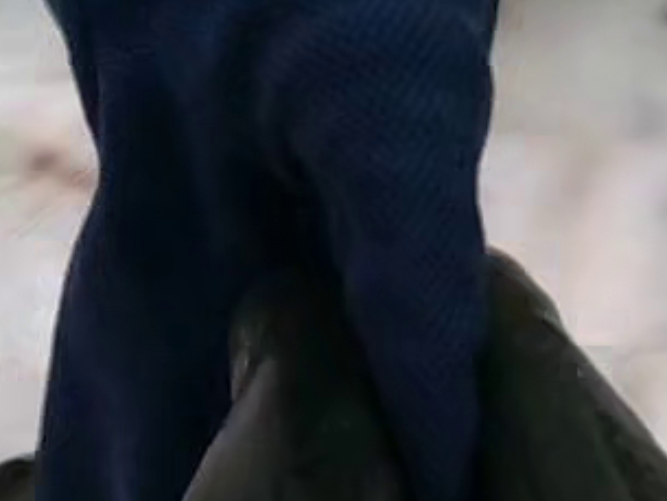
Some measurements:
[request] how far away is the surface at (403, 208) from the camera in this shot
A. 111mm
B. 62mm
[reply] B. 62mm
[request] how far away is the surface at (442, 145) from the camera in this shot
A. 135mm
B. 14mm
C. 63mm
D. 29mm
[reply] C. 63mm
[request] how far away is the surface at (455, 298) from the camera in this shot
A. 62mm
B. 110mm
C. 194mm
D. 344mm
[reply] A. 62mm
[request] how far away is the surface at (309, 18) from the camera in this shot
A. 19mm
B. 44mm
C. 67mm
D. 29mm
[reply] C. 67mm
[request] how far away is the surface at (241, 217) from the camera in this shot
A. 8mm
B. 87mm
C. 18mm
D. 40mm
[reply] B. 87mm
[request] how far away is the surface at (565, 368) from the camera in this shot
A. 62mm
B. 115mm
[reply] A. 62mm
